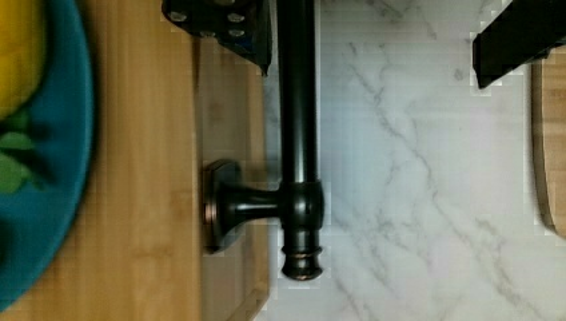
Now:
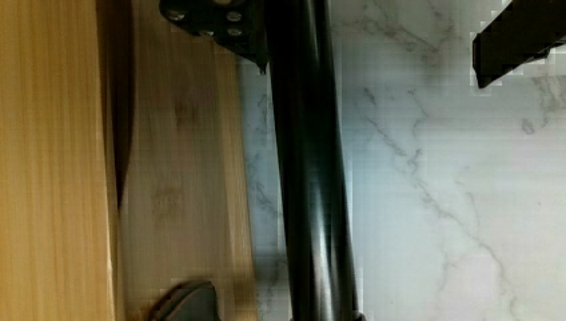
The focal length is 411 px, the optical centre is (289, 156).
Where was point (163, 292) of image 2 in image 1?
[212, 158]
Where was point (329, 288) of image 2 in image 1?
[301, 161]
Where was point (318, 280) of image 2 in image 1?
[297, 156]
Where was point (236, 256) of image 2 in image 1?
[254, 152]
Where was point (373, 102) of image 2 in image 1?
[354, 53]
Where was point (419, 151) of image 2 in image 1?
[383, 89]
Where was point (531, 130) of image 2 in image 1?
[461, 77]
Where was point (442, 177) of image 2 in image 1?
[396, 108]
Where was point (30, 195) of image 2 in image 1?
[152, 99]
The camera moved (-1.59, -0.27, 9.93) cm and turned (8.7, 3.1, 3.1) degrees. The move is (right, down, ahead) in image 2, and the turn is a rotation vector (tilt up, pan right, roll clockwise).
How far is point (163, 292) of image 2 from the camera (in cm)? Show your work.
In image 1: (212, 158)
Lens distortion: small
With the camera's turn undone = (212, 158) rotated by (-8.7, -3.1, -3.1) degrees = (189, 226)
Parallax in y = 226 - 292 = -66 px
Pixels from centre = 226 - 156 = 70 px
Depth = (focal length · move down - pixels from centre · move ahead) / parallax = (411 · (-0.27) - 70 · 9.93) / (-66) = (-110.97 - 695.1) / (-66) = -806.07 / (-66) = 12.2 cm
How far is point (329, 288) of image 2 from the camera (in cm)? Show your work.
In image 1: (301, 161)
Lens distortion: small
With the camera's turn undone = (301, 161) rotated by (-8.7, -3.1, -3.1) degrees = (281, 224)
Parallax in y = 224 - 288 = -64 px
Pixels from centre = 224 - 156 = 68 px
Depth = (focal length · move down - pixels from centre · move ahead) / parallax = (411 · (-0.27) - 68 · 9.93) / (-64) = (-110.97 - 675.24) / (-64) = -786.21 / (-64) = 12.3 cm
